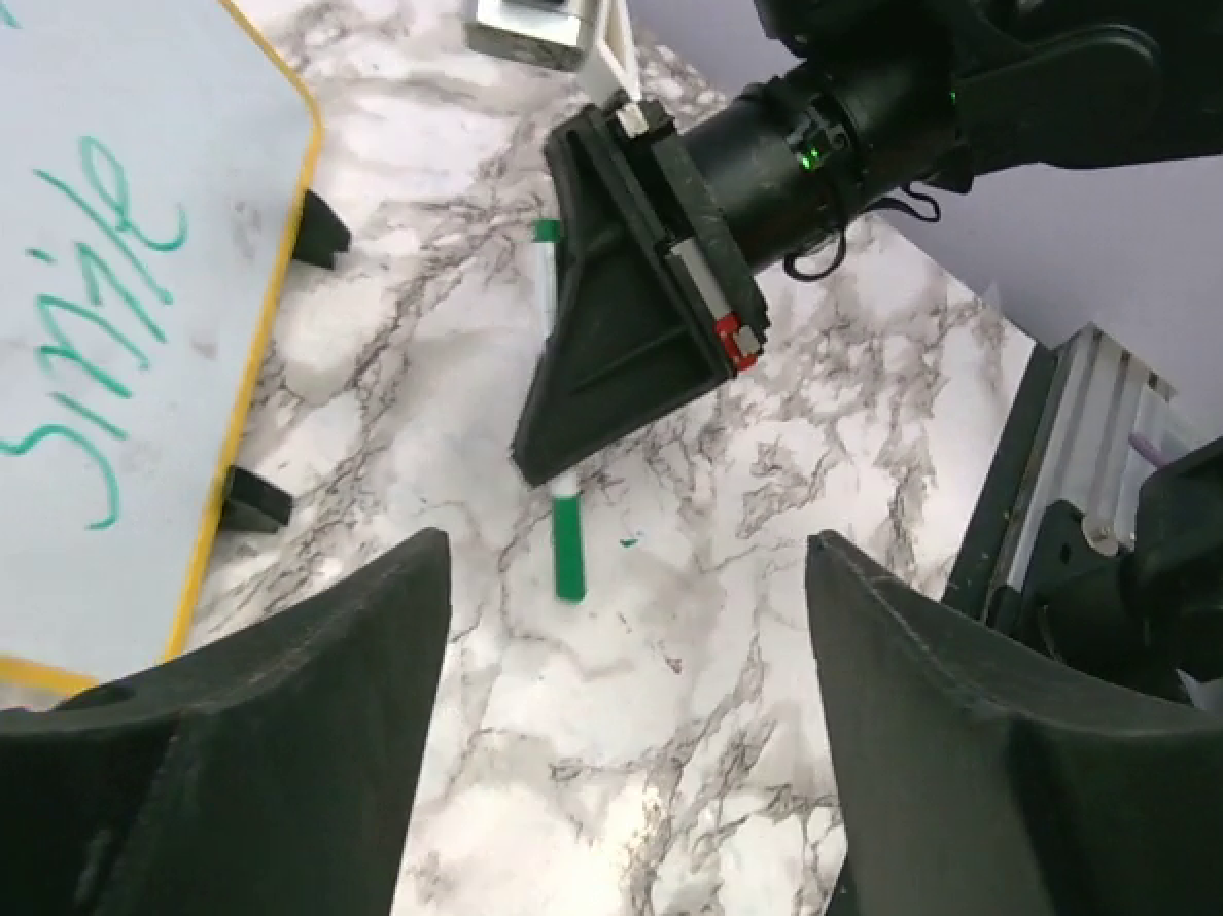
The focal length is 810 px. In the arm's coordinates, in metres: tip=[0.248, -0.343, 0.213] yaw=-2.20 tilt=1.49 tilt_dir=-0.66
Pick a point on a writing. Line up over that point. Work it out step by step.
Writing: at (97, 202)
Where the gripper would land: (438, 781)
Error right in the picture ≈ -0.156 m
Error up in the picture ≈ 0.157 m
Picture right, in the arm's axes = (cos(yaw), sin(yaw)) = (cos(-2.20), sin(-2.20)) = (-0.589, -0.808)
Picture up, in the arm's axes = (-sin(yaw), cos(yaw)) = (0.808, -0.589)
Move = error right * picture right + error up * picture up = -0.156 * (-0.589, -0.808) + 0.157 * (0.808, -0.589) = (0.219, 0.034) m
Goal = tip + move = (0.248, -0.343) + (0.219, 0.034) = (0.467, -0.309) m
Length of the move = sqrt(0.219^2 + 0.034^2) = 0.222 m
Already lined up (within 0.02 m)? 0.222 >= 0.02, so no
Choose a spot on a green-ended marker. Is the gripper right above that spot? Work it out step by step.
Green-ended marker: at (569, 548)
Where the gripper would land: (438, 781)
Error right in the picture ≈ 0.033 m
Error up in the picture ≈ 0.087 m
Picture right, in the arm's axes = (cos(yaw), sin(yaw)) = (cos(-2.20), sin(-2.20)) = (-0.589, -0.808)
Picture up, in the arm's axes = (-sin(yaw), cos(yaw)) = (0.808, -0.589)
Move = error right * picture right + error up * picture up = 0.033 * (-0.589, -0.808) + 0.087 * (0.808, -0.589) = (0.051, -0.078) m
Goal = tip + move = (0.248, -0.343) + (0.051, -0.078) = (0.299, -0.421) m
Length of the move = sqrt(0.051^2 + (-0.078)^2) = 0.093 m
Lined up (within 0.02 m)? 0.093 >= 0.02, so no
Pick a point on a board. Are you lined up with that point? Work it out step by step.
Board: at (161, 136)
Where the gripper would land: (438, 781)
Error right in the picture ≈ -0.153 m
Error up in the picture ≈ 0.204 m
Picture right, in the arm's axes = (cos(yaw), sin(yaw)) = (cos(-2.20), sin(-2.20)) = (-0.589, -0.808)
Picture up, in the arm's axes = (-sin(yaw), cos(yaw)) = (0.808, -0.589)
Move = error right * picture right + error up * picture up = -0.153 * (-0.589, -0.808) + 0.204 * (0.808, -0.589) = (0.255, 0.003) m
Goal = tip + move = (0.248, -0.343) + (0.255, 0.003) = (0.503, -0.340) m
Length of the move = sqrt(0.255^2 + 0.003^2) = 0.255 m
Lined up (within 0.02 m)? 0.255 >= 0.02, so no
